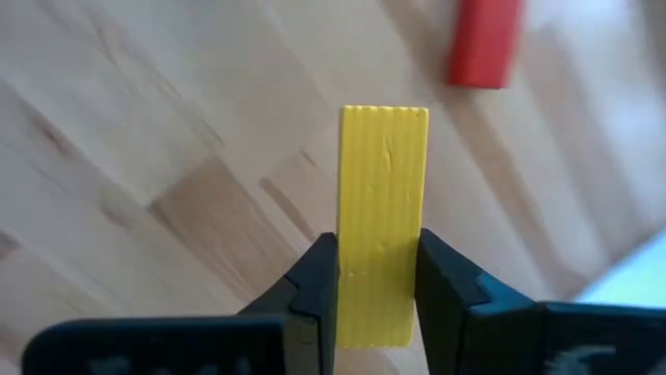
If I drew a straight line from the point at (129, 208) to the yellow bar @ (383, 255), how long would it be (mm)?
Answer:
123
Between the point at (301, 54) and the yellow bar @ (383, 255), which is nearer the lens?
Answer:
yellow bar @ (383, 255)
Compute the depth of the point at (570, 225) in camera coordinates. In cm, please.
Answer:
21.9
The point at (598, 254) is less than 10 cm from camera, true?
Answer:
nope
